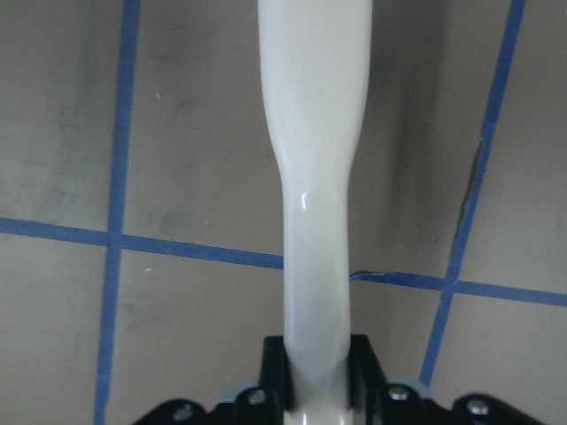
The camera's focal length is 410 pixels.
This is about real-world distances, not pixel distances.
A straight line from point column 49, row 30 to point column 118, row 282 would be 16.3 centimeters long.
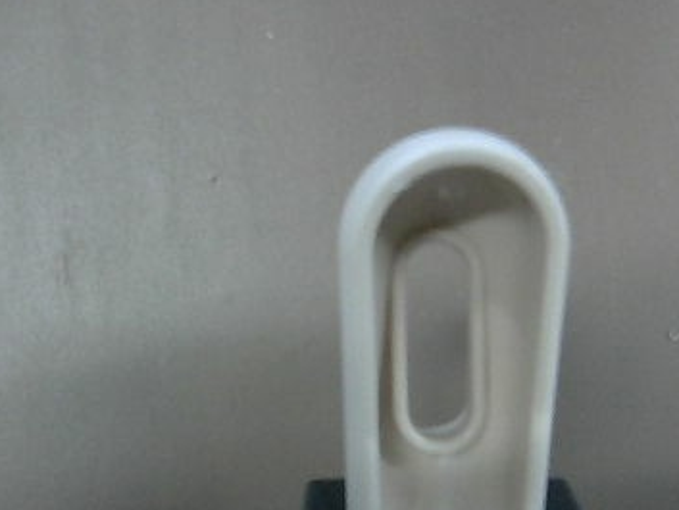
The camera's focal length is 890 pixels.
A straight line from point column 224, row 251 to point column 195, row 449 would be 5.0 centimeters long.
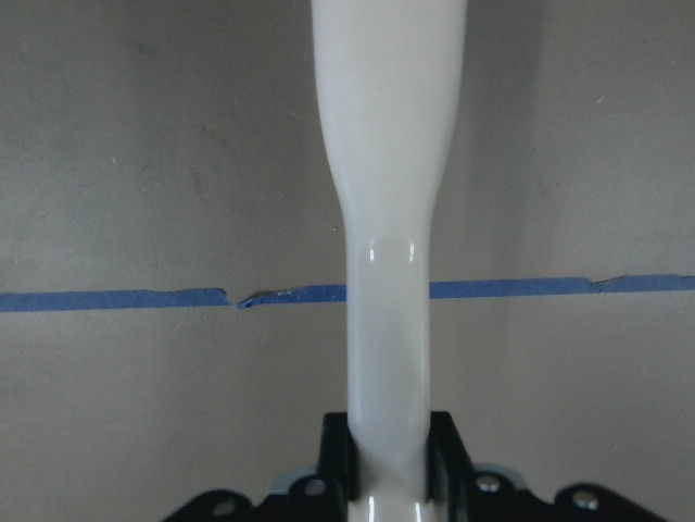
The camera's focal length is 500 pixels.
A straight line from point column 622, row 300 to point column 298, row 108 would be 20.3 centimeters long.
